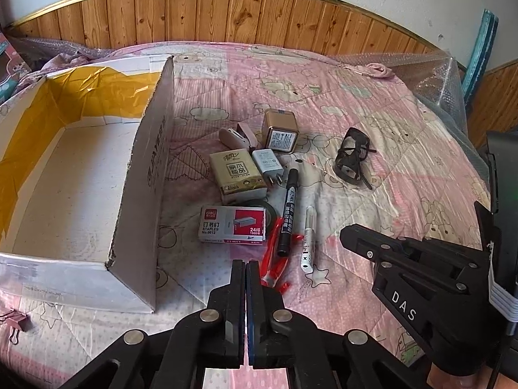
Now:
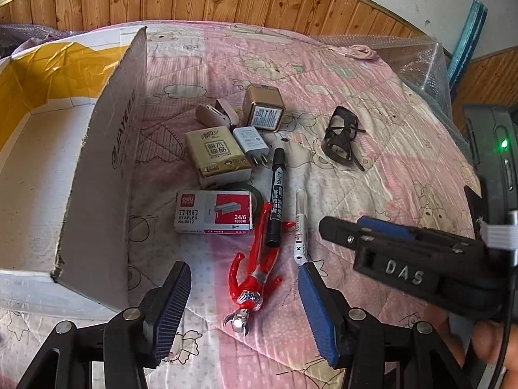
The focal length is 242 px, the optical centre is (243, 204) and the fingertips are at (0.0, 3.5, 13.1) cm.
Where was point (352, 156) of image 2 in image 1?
[361, 175]
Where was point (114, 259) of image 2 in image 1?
[147, 261]
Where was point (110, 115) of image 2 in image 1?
[147, 139]
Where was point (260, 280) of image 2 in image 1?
[269, 284]
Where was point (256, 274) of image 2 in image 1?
[267, 279]
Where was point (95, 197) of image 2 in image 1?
[136, 210]
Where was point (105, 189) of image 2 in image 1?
[143, 203]
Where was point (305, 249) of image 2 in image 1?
[311, 259]
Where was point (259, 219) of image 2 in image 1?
[272, 232]
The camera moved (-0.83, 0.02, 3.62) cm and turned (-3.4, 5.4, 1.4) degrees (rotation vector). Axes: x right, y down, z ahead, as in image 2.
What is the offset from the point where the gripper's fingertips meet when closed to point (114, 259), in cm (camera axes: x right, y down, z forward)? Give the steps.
Same point in image 1: (147, 261)
Lens distortion: too large to triangulate
Depth ≈ 15.4 cm
Right of the camera ≈ -9.3 cm
Down from the camera ≈ 3.9 cm
Offset = (right, down, depth) − fingertips = (-9.3, 3.9, 15.4) − (0.0, 3.5, 13.1) = (-9.3, 0.4, 2.3) cm
Would the fingertips close on that exact spot? no
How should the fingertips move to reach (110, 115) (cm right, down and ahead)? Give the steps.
Same point in image 1: (147, 139)
Lens distortion: too large to triangulate
Depth ≈ 14.8 cm
Right of the camera ≈ -9.7 cm
Down from the camera ≈ -6.5 cm
Offset = (right, down, depth) − fingertips = (-9.7, -6.5, 14.8) − (0.0, 3.5, 13.1) = (-9.7, -10.0, 1.7) cm
Would the fingertips close on that exact spot? no
